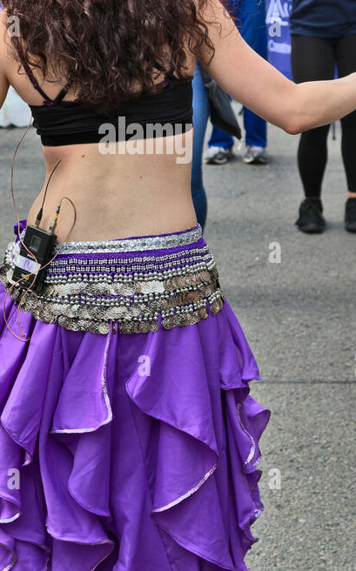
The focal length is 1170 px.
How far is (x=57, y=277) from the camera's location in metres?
2.45

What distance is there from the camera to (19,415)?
240cm

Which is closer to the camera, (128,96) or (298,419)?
(128,96)

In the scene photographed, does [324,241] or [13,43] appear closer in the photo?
[13,43]

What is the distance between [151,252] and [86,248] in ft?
0.44

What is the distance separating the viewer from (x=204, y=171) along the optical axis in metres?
7.90

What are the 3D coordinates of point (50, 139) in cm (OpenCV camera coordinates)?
(-27, -31, 245)

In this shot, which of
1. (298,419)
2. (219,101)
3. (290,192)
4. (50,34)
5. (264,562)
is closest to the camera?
(50,34)

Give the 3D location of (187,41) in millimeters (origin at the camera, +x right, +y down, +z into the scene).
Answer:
(20, -506, 2398)

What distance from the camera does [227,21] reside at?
96.5 inches

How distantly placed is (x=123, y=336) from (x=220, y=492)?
395 mm

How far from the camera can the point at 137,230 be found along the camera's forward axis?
2447 millimetres

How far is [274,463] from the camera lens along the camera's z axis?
3932mm

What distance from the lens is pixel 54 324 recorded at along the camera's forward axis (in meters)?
2.44

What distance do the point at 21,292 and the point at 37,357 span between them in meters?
0.17

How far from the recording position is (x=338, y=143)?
28.1 ft

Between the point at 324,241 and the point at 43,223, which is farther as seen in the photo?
the point at 324,241

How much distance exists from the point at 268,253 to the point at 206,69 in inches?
141

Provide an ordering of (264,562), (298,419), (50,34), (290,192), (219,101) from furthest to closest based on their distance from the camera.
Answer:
(290,192)
(219,101)
(298,419)
(264,562)
(50,34)

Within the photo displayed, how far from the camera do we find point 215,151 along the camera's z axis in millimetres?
8038

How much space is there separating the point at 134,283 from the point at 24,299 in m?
0.25

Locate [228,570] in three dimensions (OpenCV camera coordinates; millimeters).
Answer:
(104, 589, 2496)

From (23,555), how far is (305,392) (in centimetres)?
211
